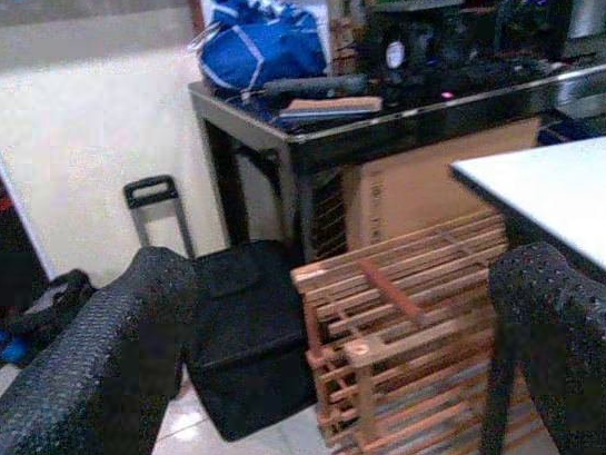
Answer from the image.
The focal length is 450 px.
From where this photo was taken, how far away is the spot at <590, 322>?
6.9 cm
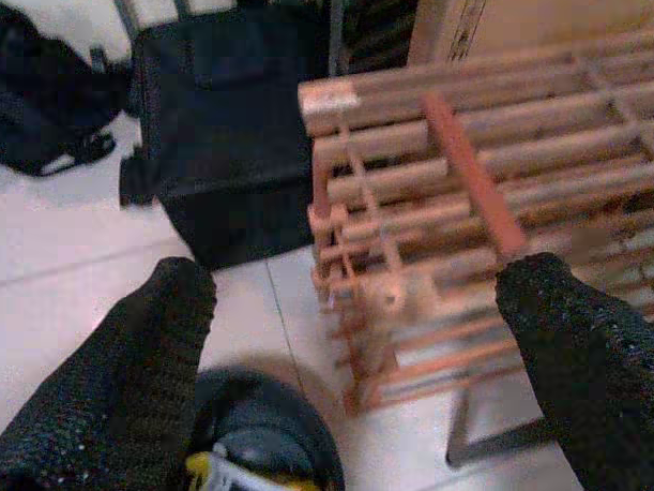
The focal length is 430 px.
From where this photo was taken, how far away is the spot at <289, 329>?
71.5 cm
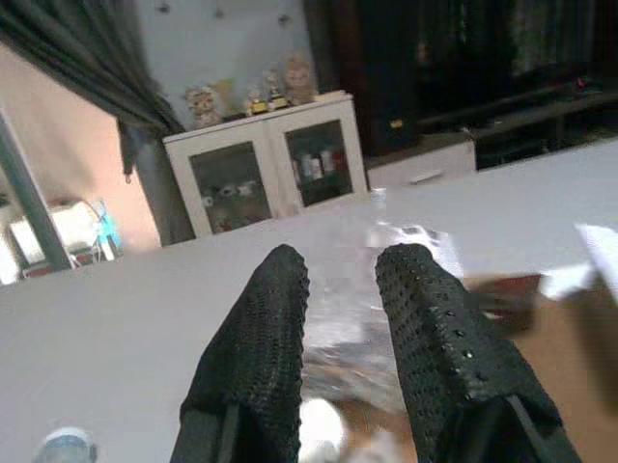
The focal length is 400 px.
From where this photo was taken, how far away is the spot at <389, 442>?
23.4 cm
